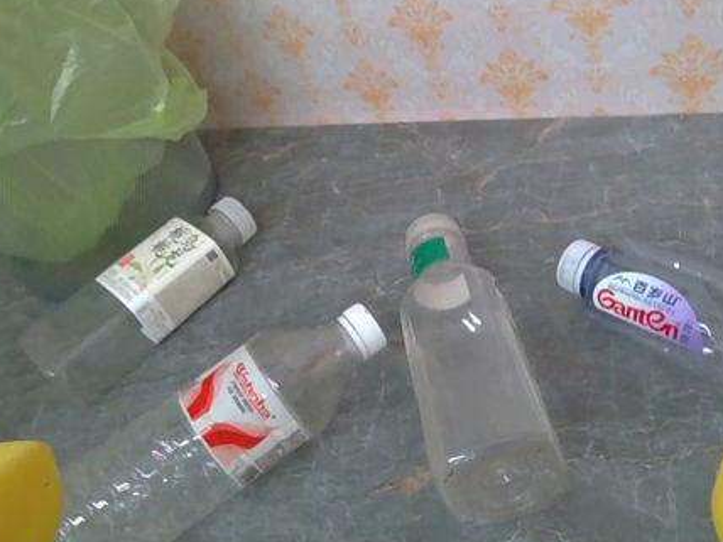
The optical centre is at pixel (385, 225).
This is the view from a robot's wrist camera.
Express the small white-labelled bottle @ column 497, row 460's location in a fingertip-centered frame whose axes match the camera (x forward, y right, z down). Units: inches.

(7.9, 2.0, 2.7)

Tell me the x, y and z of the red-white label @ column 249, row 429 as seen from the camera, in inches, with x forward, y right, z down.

(14.2, -2.9, 4.4)

